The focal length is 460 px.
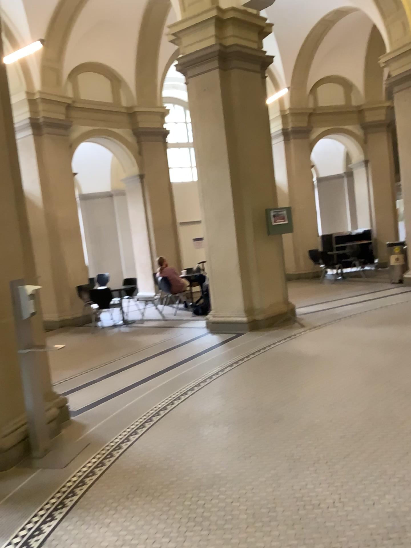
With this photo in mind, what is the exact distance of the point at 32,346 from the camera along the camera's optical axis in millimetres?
3682

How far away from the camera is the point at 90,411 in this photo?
4.25m

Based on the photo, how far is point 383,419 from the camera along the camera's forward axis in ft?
11.1

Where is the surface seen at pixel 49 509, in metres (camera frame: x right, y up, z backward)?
(-0.93, -1.40, -2.70)

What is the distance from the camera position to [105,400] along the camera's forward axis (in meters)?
4.49

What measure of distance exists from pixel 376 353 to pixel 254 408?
185cm

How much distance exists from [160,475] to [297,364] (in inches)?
94.5

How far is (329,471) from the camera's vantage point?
2.76m

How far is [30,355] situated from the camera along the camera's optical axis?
135 inches

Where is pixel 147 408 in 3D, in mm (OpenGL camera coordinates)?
(-529, -1233, -4137)

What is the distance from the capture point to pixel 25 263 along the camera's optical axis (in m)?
3.92

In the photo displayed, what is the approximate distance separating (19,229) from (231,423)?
236 cm

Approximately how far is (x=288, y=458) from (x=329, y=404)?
94cm

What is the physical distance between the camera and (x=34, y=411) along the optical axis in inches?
135

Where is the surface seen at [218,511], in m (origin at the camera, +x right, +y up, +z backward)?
(0.07, -1.30, -2.48)

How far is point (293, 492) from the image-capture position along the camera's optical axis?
258 centimetres

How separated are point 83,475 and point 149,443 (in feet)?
1.80
